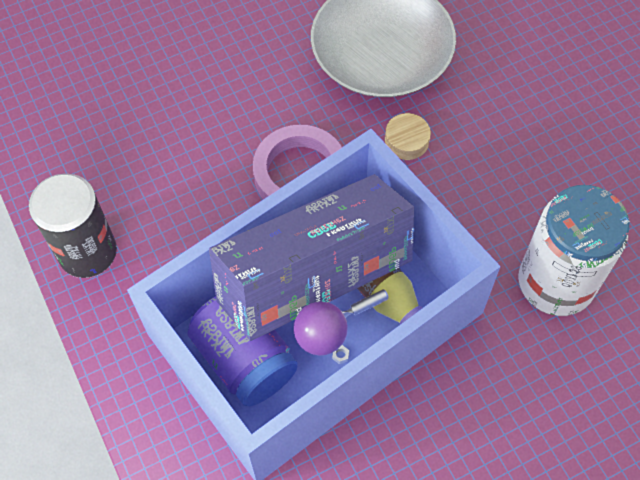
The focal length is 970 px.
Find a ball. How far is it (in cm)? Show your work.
Pixel: (320, 328)
Endpoints: (294, 328), (347, 328)
Span in pixels = 347 - 294 = 53 px
Real span: about 5.0 cm
Depth = focal length * real span / span in pixels = 970 * 5.0 / 53 = 91.5 cm
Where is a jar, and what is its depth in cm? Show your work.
Pixel: (573, 249)
Endpoints: (537, 227), (609, 272)
Span in pixels = sqrt((609 - 537)^2 + (272 - 227)^2) = 85 px
Real span: about 8.4 cm
Depth = focal length * real span / span in pixels = 970 * 8.4 / 85 = 95.9 cm
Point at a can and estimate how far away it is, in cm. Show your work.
Pixel: (73, 225)
Endpoints: (46, 239), (102, 211)
Span in pixels = sqrt((102 - 46)^2 + (239 - 211)^2) = 63 px
Real span: about 6.2 cm
Depth = focal length * real span / span in pixels = 970 * 6.2 / 63 = 95.5 cm
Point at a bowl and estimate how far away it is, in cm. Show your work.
Pixel: (383, 44)
Endpoints: (313, 48), (454, 48)
Span in pixels = 454 - 313 = 141 px
Real span: about 16.9 cm
Depth = focal length * real span / span in pixels = 970 * 16.9 / 141 = 116.3 cm
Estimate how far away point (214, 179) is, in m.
1.123
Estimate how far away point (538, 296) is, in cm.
102.1
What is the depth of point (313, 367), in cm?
101.8
